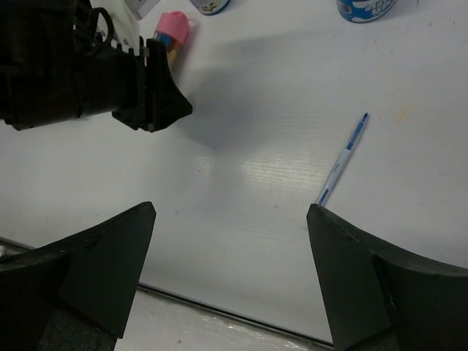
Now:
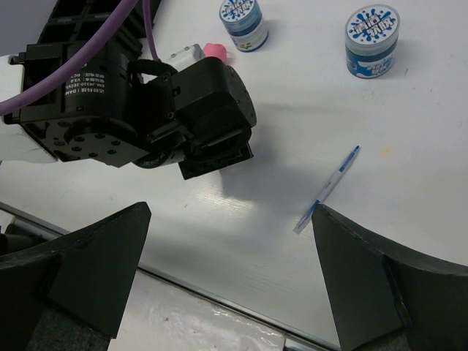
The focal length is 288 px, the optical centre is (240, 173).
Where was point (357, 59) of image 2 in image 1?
[351, 0]
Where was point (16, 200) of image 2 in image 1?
[1, 229]
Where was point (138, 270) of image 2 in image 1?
[140, 290]
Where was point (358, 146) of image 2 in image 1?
[367, 114]
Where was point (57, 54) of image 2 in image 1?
moved
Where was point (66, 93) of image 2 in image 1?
moved
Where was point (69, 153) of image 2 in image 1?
moved
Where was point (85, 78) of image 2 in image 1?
moved
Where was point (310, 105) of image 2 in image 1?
[299, 70]
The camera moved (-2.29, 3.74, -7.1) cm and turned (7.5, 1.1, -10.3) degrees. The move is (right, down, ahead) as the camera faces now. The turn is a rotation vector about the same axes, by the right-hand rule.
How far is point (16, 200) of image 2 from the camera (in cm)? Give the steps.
In image 1: (1, 229)
Lens distortion: small
With the camera's turn undone = (1, 229) rotated by (-7.5, -1.1, 10.3) degrees = (-25, 224)
Disparity in x = -25 − 16 = -41 px
Pixels from centre = -25 − 240 = -265 px
Depth = (focal length × move right − pixels from centre × move ahead) / disparity = (288 × (-2.29) − (-265) × (-7.1)) / (-41) = (-659.52 − 1881.5) / (-41) = -2541.02 / (-41) = 62.0 cm
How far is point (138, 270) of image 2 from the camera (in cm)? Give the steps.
In image 1: (140, 290)
Lens distortion: small
With the camera's turn undone = (140, 290) rotated by (-7.5, -1.1, 10.3) degrees = (103, 315)
Disparity in y = 315 − 270 = 45 px
Pixels from centre = 315 − 173 = 142 px
Depth = (focal length × move down − pixels from centre × move ahead) / disparity = (288 × 3.74 − 142 × (-7.1)) / 45 = (1077.12 − (-1008.2)) / 45 = 2085.32 / 45 = 46.3 cm
